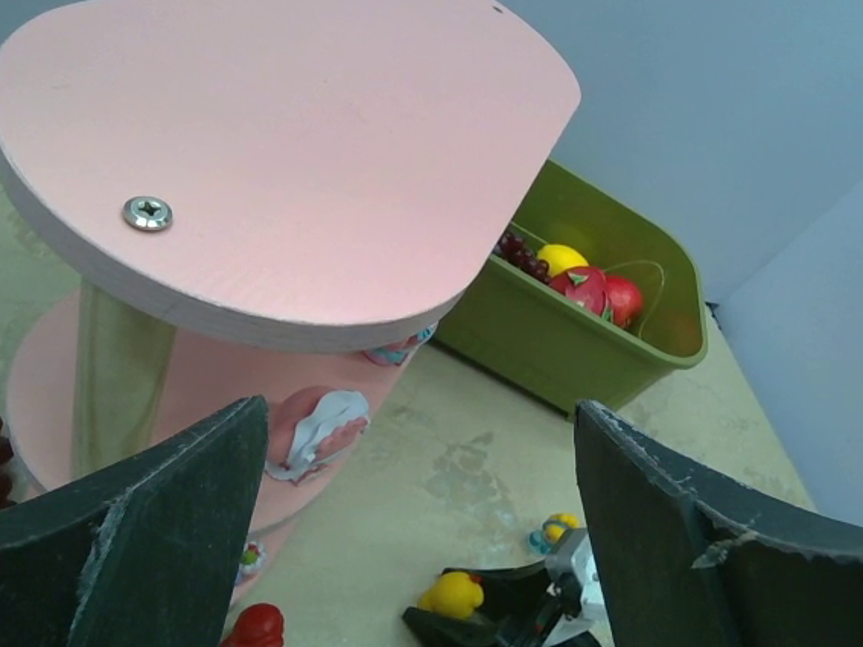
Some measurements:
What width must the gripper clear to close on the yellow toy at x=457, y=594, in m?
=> I'd estimate 0.041 meters.
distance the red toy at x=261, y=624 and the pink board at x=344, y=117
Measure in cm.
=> Around 33.5 centimeters.
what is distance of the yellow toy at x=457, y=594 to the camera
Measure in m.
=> Estimated at 0.469 meters.
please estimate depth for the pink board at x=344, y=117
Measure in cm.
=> It's 24.9 centimeters away.
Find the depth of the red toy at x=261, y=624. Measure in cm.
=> About 39.4 centimeters.
